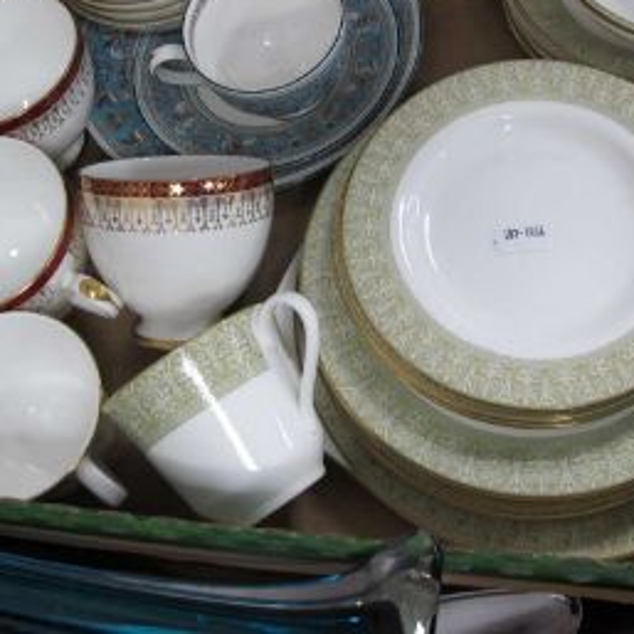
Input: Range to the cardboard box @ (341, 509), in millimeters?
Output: 720 mm
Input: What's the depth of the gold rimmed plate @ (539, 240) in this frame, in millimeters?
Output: 688 mm
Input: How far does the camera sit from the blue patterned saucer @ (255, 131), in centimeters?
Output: 79.2 cm
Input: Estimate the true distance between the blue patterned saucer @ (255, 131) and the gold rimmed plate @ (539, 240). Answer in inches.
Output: 6.9 in
